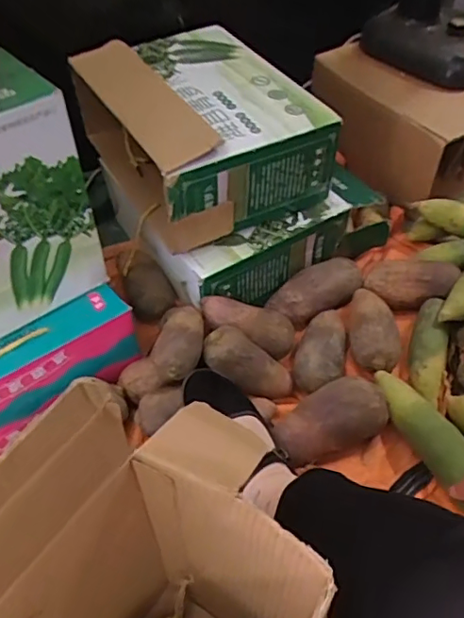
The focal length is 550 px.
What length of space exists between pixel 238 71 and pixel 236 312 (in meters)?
0.37

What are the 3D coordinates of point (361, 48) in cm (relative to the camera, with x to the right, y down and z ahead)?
(25.2, -50.5, 108.2)

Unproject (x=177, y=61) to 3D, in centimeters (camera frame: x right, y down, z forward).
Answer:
(-8.5, -38.8, 87.6)

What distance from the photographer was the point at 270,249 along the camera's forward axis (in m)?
0.81

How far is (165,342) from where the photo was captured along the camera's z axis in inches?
28.44

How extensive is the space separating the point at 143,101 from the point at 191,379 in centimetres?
39.2

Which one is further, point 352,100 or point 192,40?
point 352,100

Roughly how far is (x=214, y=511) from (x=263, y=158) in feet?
1.69

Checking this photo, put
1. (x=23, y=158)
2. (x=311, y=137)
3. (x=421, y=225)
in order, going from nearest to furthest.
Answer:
(x=23, y=158) < (x=311, y=137) < (x=421, y=225)

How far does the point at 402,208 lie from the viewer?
3.277 feet

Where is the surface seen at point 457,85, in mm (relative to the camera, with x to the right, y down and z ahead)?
(423, -418, 1043)

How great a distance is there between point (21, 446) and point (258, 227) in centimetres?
63.5

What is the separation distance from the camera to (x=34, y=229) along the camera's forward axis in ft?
2.08

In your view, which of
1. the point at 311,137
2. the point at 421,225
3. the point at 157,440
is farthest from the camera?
the point at 421,225

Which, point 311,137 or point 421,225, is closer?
point 311,137

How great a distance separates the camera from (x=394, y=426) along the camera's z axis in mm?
733

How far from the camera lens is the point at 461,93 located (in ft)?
3.41

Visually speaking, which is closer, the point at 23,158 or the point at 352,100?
the point at 23,158

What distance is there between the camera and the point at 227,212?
2.487 feet

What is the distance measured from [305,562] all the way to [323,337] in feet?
1.70

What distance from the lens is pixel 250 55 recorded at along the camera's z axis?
35.13 inches

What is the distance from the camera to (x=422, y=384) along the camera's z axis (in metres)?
0.76

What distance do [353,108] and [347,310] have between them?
0.47 meters
